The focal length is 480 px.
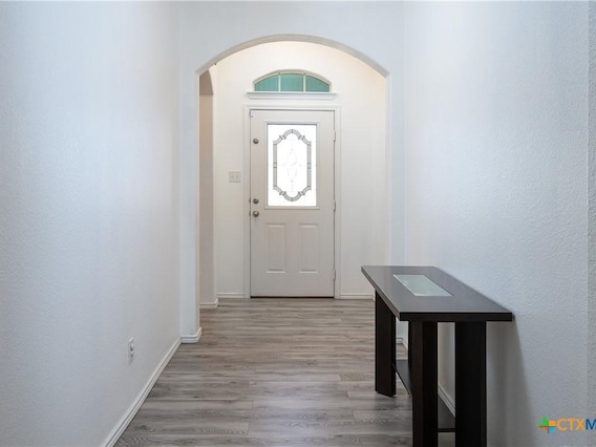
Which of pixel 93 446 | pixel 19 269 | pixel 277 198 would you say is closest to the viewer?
pixel 19 269

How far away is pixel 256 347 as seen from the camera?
3.38 meters

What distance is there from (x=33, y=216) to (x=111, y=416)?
1038mm

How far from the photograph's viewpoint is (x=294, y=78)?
5055 mm

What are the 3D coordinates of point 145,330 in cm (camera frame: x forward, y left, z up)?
(252, 81, -56)

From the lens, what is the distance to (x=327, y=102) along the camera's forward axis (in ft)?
16.5

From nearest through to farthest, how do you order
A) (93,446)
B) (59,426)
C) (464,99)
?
(59,426) → (93,446) → (464,99)

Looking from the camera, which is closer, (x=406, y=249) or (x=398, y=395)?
(x=398, y=395)

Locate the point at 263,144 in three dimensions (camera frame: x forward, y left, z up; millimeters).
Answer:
(5062, 362, 840)

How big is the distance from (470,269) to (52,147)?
5.48ft

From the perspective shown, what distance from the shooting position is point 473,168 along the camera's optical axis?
2043 mm

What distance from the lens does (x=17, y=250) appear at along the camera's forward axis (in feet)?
4.16

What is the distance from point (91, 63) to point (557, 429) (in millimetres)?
1950

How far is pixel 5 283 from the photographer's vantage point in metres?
1.21

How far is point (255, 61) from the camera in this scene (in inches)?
196

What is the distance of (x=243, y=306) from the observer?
472 centimetres

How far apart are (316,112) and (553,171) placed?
12.6 feet

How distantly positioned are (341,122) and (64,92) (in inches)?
149

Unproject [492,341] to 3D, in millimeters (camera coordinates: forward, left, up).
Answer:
(1821, -738, -448)

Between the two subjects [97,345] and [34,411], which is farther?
[97,345]

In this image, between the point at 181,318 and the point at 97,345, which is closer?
the point at 97,345

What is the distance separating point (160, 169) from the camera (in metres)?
2.85

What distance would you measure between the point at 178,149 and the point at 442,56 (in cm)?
187
